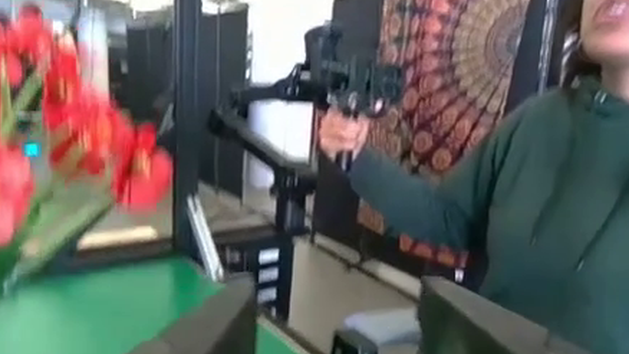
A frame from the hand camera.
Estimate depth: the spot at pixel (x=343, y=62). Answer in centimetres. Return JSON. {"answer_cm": 72.0}
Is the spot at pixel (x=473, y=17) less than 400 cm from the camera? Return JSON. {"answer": true}
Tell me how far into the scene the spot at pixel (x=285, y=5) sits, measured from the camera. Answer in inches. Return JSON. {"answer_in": 157.2}
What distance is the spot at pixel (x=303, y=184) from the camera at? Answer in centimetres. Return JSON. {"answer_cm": 94.7}
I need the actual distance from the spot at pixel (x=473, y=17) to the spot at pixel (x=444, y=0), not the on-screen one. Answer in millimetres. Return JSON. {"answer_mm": 209}
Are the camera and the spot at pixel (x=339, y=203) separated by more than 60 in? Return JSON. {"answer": true}
